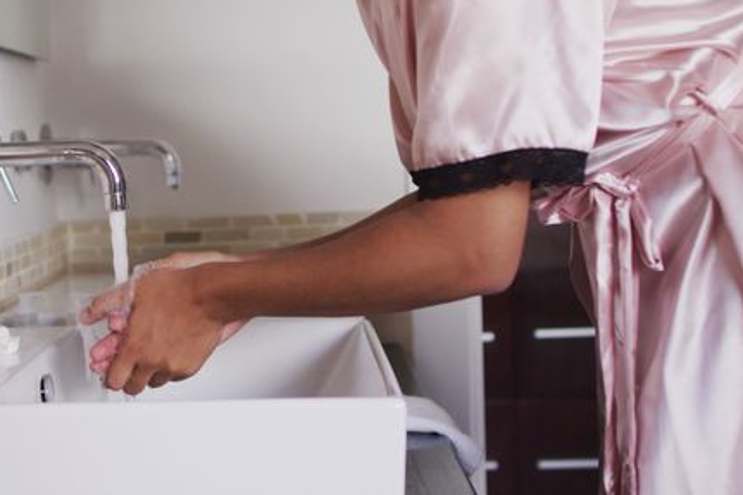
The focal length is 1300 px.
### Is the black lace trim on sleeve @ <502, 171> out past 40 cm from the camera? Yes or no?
Yes.

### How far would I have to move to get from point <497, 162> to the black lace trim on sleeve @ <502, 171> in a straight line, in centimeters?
0.7

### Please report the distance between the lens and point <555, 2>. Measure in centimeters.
87.8

